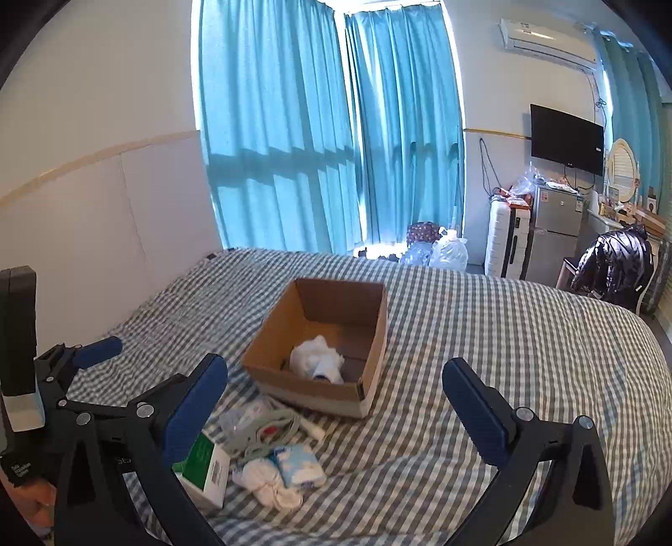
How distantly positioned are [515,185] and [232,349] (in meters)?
2.159

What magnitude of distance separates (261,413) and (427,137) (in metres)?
2.317

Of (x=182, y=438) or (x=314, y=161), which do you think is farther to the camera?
(x=314, y=161)

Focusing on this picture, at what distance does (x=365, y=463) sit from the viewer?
0.301 meters

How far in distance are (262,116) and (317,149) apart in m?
0.518

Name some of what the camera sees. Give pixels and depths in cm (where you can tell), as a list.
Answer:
- white padded wall [105,219]
- black jacket [613,265]
- open cardboard box [311,389]: 33.3 cm
- green-and-white packet [206,462]: 24.3 cm
- checked bedspread [504,336]: 42.1 cm

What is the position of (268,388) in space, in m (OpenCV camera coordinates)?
(-0.105, 0.167, 0.376)

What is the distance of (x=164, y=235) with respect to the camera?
2.367ft

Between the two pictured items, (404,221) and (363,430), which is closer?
(363,430)

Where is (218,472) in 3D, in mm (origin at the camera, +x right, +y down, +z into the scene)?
(-159, 257, 254)

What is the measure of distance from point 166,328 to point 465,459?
733 mm

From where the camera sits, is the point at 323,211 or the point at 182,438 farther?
the point at 323,211

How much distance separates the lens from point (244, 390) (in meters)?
0.422

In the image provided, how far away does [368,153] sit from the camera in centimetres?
211.6

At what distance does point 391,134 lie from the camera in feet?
6.518

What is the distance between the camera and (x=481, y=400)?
0.072 metres

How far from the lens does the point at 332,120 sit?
1650mm

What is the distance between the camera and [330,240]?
1857 mm
